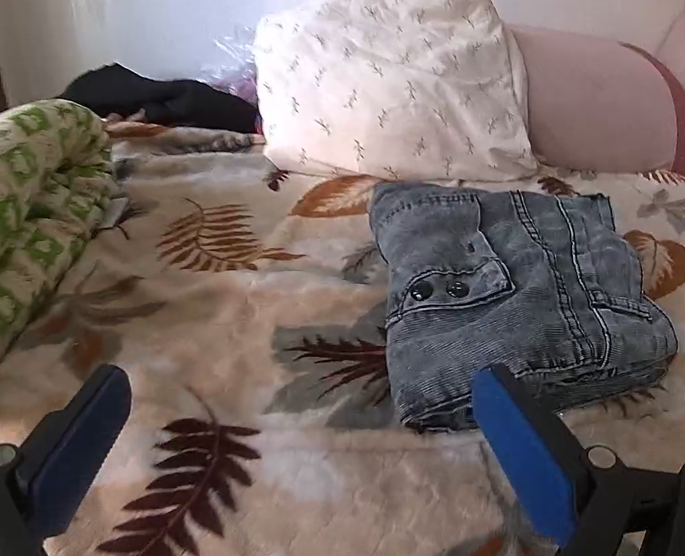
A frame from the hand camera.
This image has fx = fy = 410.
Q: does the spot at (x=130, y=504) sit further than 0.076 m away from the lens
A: Yes
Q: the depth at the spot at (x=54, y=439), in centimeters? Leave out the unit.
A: 7
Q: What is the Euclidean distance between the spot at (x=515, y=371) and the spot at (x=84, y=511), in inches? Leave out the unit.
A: 10
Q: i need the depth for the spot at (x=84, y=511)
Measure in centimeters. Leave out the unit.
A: 17
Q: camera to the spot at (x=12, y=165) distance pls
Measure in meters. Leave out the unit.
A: 0.26
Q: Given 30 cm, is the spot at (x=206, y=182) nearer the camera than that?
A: No
